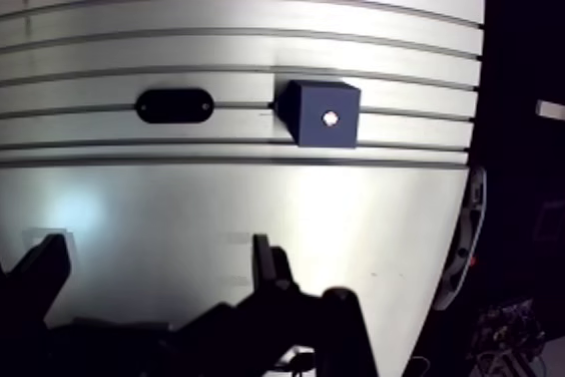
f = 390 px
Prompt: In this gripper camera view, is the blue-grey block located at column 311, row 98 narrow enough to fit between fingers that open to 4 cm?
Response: No.

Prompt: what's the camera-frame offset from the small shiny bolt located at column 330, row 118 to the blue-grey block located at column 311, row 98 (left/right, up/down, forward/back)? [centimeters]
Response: left 2.4, up 2.2 and back 0.8

